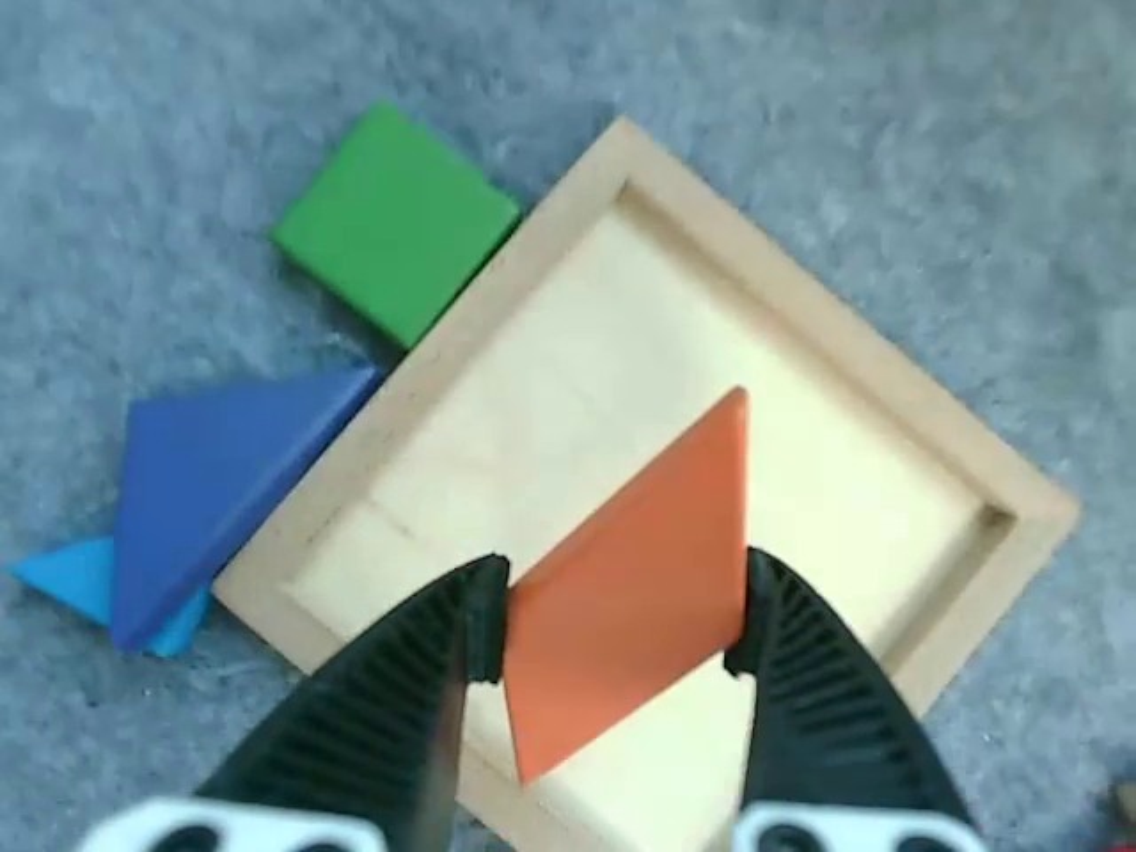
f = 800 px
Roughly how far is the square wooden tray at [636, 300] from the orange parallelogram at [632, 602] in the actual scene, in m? roughly 0.071 m
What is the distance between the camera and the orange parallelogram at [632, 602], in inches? roughly 4.5 in
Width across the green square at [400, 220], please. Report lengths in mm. roughly 34 mm
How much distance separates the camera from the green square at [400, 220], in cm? roughly 15.5 cm
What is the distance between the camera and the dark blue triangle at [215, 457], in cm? roughly 14.6 cm
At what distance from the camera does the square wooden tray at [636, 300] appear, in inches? roughly 6.5 in
